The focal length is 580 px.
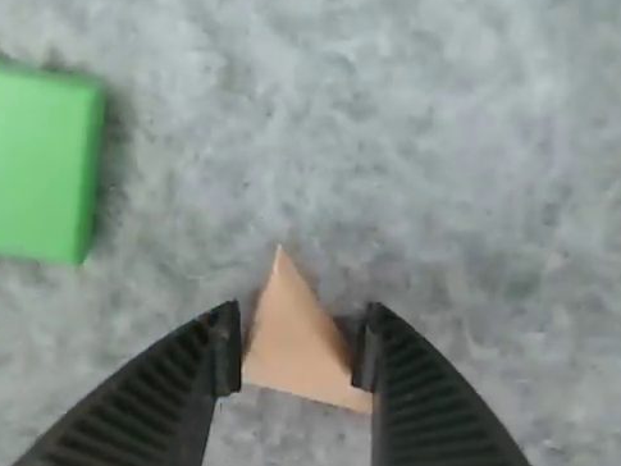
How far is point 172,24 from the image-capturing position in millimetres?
100

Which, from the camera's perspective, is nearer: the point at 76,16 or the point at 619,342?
the point at 76,16

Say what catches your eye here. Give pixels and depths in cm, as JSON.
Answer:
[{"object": "tan triangle", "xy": [293, 348], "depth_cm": 12.6}]

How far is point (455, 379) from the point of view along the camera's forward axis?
0.10 meters

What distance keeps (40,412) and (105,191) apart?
62 mm

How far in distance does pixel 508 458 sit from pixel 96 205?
0.09m

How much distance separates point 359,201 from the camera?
0.12 meters

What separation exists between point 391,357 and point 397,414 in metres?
0.01

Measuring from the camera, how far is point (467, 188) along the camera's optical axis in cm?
11.7

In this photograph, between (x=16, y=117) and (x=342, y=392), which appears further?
(x=342, y=392)

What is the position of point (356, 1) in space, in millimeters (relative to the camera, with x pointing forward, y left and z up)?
(100, -8, 40)

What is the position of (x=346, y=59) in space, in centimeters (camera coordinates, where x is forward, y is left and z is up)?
(10.5, -0.6, 3.1)

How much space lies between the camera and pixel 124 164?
111 mm

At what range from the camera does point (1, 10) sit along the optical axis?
97mm

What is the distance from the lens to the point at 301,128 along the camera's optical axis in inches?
4.33

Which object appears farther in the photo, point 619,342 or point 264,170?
point 619,342

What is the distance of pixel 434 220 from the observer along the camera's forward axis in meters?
0.12
